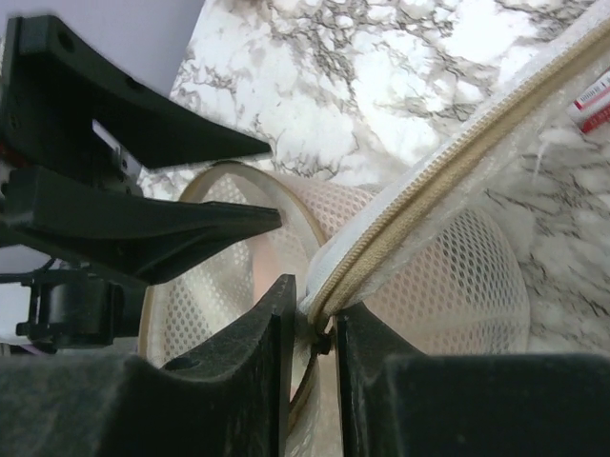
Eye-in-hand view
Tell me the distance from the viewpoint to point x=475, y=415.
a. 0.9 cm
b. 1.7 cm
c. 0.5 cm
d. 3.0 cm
d
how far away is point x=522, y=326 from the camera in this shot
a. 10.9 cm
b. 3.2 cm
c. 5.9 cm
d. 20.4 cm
d
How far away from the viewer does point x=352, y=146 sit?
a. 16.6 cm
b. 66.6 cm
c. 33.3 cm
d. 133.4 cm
c
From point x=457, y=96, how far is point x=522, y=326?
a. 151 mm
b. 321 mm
a
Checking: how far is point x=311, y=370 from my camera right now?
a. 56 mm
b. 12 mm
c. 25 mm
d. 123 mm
d
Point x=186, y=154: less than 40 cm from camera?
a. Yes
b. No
a
